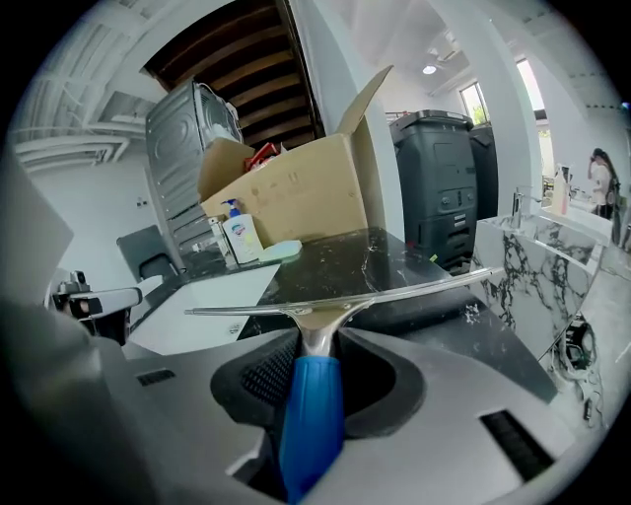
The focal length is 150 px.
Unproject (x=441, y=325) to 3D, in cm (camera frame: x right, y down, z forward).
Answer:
(13.7, 7.9, 12.6)

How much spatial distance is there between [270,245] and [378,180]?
55.8cm

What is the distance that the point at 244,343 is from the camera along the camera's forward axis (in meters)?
0.08

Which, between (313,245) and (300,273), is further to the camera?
(313,245)

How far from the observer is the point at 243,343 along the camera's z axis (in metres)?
0.08

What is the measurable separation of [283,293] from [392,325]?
0.19 meters

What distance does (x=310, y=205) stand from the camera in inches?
17.80

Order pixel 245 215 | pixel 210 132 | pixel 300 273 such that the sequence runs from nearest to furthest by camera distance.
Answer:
pixel 300 273 < pixel 245 215 < pixel 210 132

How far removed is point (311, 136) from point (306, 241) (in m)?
2.22

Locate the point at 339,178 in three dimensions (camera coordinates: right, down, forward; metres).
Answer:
(0.069, -0.222, 0.408)

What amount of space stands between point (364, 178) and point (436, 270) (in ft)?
2.25

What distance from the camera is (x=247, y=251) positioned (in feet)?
1.52

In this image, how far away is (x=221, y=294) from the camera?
327mm

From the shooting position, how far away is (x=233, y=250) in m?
0.49

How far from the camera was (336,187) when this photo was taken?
1.388 feet

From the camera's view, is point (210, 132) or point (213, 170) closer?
point (213, 170)

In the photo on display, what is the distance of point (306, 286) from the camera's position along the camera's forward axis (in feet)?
0.89

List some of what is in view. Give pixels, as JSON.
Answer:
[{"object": "blue handle", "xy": [312, 415]}, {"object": "long metal blade", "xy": [388, 295]}]
